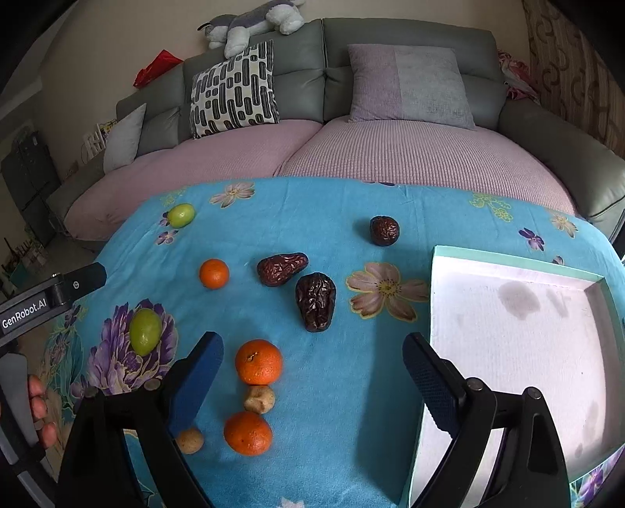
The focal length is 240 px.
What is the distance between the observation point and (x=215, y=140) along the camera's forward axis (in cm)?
69.2

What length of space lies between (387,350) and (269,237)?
20.0cm

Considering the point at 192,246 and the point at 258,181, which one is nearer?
the point at 192,246

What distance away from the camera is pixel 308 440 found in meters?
0.14

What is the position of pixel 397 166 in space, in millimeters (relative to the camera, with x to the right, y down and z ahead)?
(163, -192, 402)

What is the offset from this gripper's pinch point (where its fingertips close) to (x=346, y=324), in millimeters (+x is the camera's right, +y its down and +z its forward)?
(30, 13, 79)

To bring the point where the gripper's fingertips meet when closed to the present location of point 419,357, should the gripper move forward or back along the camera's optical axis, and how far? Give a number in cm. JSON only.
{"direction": "back", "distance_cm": 3.9}

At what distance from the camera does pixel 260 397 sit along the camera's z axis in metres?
0.16

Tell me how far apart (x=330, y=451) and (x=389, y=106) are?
0.77m

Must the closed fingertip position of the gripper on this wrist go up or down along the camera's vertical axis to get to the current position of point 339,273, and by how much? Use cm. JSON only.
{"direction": "up", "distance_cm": 3.2}

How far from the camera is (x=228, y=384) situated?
0.18m

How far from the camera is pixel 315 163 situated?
459 mm

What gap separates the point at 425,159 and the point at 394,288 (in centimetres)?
32.4

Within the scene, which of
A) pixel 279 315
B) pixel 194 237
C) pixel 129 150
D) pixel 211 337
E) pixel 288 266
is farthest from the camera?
pixel 129 150

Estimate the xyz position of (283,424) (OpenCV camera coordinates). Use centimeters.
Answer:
(-2.1, 11.9, 15.5)

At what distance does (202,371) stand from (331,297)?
140mm

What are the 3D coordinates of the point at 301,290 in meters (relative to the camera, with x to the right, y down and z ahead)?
(-0.008, 0.020, 0.211)

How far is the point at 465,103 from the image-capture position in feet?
1.60

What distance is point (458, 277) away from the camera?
0.21 meters

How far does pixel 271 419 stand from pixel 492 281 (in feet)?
0.82

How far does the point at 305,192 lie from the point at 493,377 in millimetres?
342

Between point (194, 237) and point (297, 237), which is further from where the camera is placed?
point (194, 237)

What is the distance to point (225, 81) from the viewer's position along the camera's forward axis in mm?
661

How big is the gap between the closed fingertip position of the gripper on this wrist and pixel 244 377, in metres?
0.08

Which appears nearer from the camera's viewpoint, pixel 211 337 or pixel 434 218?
pixel 211 337

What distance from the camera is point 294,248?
285 mm

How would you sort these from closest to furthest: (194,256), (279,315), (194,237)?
1. (279,315)
2. (194,256)
3. (194,237)
